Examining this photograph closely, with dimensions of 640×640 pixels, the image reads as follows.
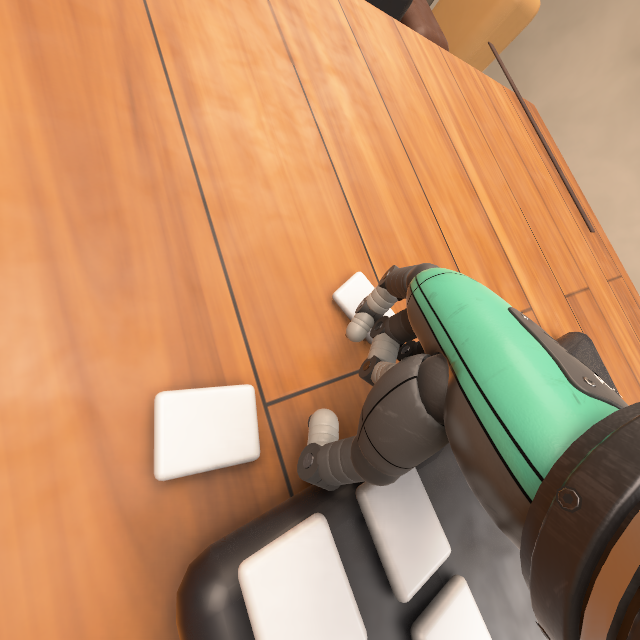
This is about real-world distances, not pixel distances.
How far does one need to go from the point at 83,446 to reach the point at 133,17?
290 millimetres

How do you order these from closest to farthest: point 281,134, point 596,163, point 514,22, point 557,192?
point 281,134, point 557,192, point 514,22, point 596,163

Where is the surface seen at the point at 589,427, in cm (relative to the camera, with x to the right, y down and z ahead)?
(5.6, 2.2, 6.4)

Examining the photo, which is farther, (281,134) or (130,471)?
(281,134)

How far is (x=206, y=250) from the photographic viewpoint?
7.58 inches

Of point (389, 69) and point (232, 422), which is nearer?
point (232, 422)

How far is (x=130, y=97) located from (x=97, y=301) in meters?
0.144

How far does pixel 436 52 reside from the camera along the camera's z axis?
554mm

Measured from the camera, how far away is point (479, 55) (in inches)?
45.14

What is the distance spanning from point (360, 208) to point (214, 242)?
149 mm

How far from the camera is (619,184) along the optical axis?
5.309 ft

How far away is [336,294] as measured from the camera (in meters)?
0.227

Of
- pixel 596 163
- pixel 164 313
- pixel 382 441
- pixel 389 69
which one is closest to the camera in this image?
pixel 382 441

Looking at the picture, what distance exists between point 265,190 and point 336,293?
9.5cm

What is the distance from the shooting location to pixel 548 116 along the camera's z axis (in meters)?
1.803

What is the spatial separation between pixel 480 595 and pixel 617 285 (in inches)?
30.77

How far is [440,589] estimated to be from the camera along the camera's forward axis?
0.151 metres

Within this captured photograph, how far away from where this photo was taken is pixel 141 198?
0.182m

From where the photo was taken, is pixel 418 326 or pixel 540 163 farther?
pixel 540 163

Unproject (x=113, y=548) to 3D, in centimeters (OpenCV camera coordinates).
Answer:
(-8.5, 9.4, 12.7)

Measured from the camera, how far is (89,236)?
16.1cm

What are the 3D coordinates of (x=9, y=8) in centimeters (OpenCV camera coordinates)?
(-17.9, -18.0, 17.9)

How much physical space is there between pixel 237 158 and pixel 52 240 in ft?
0.436
